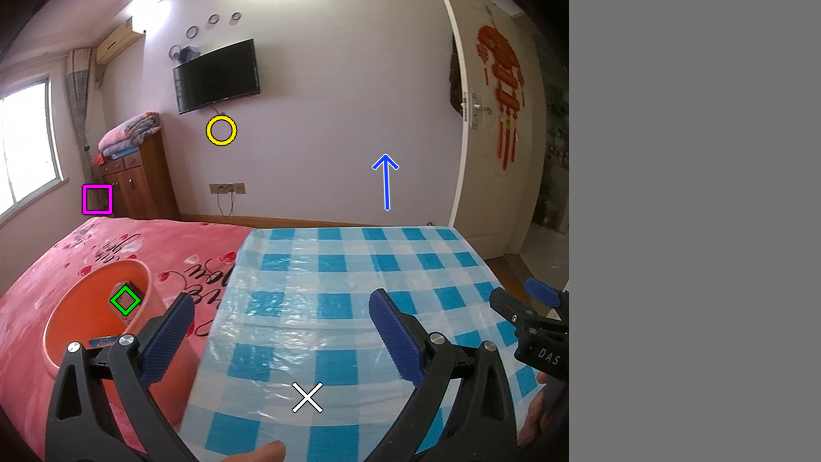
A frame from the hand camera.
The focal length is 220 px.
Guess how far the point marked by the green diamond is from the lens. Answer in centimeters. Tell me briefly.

Roughly 26.0cm.

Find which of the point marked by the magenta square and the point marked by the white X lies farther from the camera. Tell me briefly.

Looks like the point marked by the magenta square.

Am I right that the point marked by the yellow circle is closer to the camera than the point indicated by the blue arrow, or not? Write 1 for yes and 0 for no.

0

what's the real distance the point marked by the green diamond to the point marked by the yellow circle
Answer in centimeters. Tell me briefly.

They're about 154.3cm apart.

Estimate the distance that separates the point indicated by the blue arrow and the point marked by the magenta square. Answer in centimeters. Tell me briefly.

approx 292.3cm

